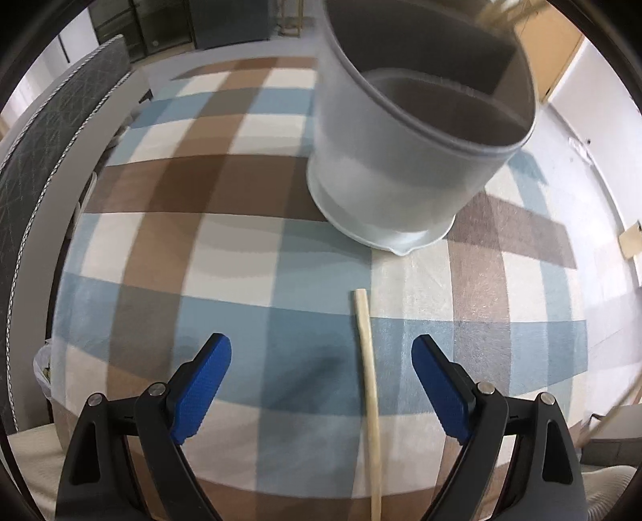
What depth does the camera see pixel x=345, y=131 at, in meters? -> 0.089 meters
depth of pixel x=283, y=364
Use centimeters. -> 14.0 centimeters
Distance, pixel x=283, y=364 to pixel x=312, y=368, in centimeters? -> 1.8 centimeters
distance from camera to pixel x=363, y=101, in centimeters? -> 6.9 centimeters
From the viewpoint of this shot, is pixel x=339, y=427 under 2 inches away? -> no
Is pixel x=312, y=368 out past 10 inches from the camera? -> no
